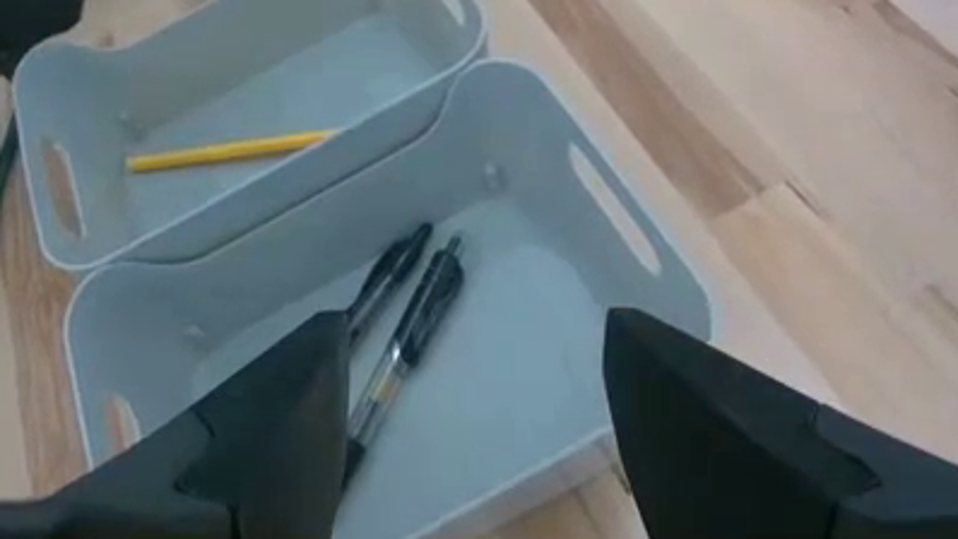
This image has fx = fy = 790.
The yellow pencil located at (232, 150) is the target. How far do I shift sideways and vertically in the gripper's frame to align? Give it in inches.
3.8 inches left / 2.3 inches down
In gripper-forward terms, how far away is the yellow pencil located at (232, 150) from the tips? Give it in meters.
Approximately 0.288 meters
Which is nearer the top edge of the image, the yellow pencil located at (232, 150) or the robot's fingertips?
The yellow pencil located at (232, 150)
